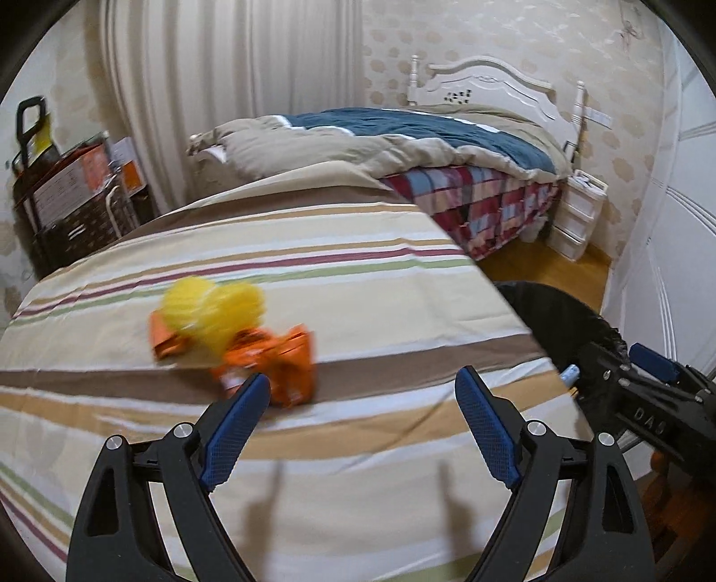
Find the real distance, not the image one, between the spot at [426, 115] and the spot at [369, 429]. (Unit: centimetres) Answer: 191.4 centimetres
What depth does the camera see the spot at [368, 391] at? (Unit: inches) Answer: 6.4 inches
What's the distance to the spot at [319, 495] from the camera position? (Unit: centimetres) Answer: 11.5 centimetres
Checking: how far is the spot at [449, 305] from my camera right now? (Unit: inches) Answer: 8.6 inches
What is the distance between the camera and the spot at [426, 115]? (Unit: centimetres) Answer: 148.0 centimetres
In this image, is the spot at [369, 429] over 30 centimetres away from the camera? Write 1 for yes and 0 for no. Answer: 0
